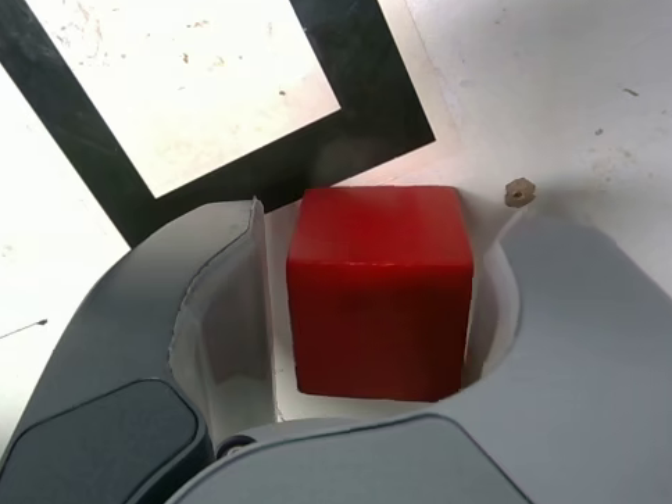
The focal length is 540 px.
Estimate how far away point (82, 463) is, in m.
0.066
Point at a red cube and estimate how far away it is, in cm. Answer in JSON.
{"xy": [379, 289], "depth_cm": 11.5}
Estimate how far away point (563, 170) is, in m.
0.137
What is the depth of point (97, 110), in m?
0.153
